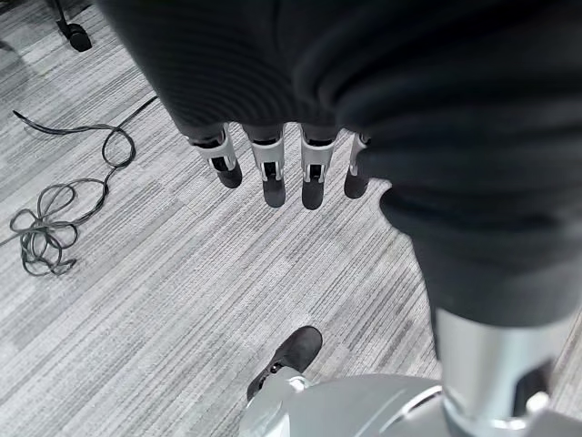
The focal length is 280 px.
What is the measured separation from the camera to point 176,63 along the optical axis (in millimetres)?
63

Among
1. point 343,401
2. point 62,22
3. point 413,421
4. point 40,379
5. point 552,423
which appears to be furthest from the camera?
point 62,22

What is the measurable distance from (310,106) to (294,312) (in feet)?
1.904

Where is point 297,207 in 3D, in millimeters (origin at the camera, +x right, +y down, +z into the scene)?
(5, -72, 685)

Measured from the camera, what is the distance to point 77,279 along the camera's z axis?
0.606 m

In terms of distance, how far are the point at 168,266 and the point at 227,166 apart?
0.535 meters

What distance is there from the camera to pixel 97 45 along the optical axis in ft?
2.569

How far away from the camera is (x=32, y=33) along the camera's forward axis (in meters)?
0.786

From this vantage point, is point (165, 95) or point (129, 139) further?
point (129, 139)

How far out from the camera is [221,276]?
24.67 inches

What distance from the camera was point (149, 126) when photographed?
720 mm

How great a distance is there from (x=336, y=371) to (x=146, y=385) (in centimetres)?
38.0

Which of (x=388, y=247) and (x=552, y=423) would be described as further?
(x=388, y=247)

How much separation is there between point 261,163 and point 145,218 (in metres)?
0.599

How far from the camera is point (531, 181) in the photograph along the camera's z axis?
0.144 ft

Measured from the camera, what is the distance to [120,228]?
64.3cm

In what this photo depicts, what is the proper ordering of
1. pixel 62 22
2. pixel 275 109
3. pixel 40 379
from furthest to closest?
1. pixel 62 22
2. pixel 40 379
3. pixel 275 109

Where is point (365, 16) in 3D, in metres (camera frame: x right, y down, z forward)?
(0.010, -0.033, 0.042)

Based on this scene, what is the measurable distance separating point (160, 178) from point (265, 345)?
0.463 meters

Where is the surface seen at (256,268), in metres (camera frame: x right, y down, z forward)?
(-0.089, 0.072, 0.638)

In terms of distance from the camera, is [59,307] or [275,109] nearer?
[275,109]

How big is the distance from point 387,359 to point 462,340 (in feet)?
1.927

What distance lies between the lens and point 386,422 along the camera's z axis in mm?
182
